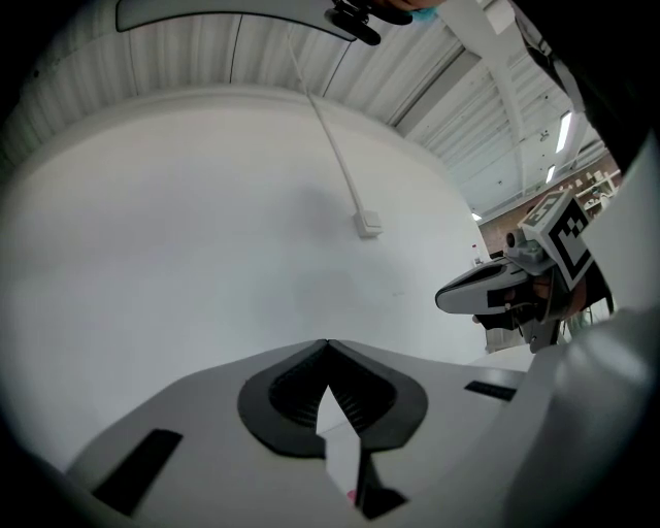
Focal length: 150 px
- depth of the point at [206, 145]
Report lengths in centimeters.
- It's 38.0 cm away.
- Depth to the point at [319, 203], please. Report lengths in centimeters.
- Estimated at 49.1 cm.
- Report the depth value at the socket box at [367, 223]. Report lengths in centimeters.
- Its depth is about 49.3 cm.
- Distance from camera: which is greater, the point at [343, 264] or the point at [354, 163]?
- The point at [354, 163] is further.
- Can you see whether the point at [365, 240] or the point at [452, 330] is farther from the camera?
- Probably the point at [452, 330].
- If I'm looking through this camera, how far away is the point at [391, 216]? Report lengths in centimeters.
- Roughly 63.6 cm from the viewpoint.
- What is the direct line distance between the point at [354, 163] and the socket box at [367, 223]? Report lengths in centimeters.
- Estimated: 37.4 cm.
